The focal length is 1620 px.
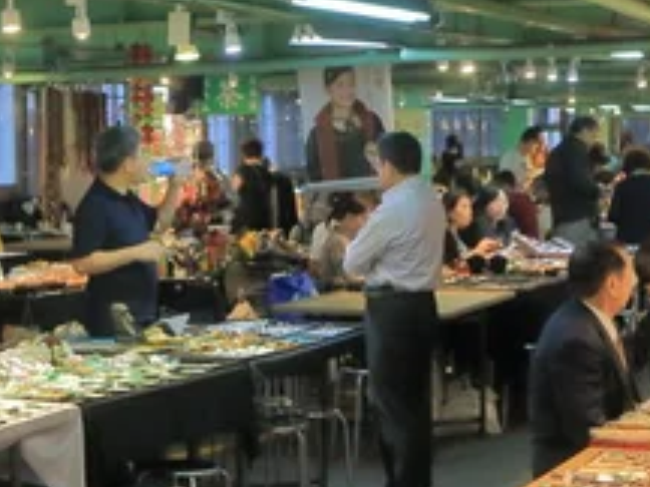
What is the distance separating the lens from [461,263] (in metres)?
12.4

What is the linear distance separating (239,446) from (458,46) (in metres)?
11.5

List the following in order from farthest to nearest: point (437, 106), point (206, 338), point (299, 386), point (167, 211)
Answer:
point (437, 106) → point (167, 211) → point (299, 386) → point (206, 338)

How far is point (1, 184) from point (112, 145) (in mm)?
14902

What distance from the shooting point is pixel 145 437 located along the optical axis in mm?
6559

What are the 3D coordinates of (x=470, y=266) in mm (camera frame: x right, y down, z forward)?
(1076, 170, 12327)

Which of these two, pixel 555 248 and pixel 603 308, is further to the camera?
pixel 555 248

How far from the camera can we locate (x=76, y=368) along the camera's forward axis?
23.2 ft

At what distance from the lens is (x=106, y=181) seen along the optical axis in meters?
7.97

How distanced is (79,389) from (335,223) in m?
4.79

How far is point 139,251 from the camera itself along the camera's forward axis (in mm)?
8057

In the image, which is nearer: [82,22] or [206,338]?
[206,338]

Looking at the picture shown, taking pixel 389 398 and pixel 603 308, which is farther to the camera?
pixel 389 398

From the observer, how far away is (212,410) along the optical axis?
7111 mm

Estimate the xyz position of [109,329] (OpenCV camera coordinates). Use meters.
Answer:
(-1.10, 0.44, 8.25)

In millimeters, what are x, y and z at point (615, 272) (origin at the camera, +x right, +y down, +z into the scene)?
(997, 100, 5786)

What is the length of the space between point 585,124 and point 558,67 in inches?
433

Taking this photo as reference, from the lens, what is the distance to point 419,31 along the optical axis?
699 inches

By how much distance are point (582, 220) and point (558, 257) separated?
0.46 metres

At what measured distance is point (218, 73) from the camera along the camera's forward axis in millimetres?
20755

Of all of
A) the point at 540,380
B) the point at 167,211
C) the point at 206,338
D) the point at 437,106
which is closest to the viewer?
the point at 540,380

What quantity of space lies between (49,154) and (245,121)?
8.43m

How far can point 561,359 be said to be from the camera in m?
5.73
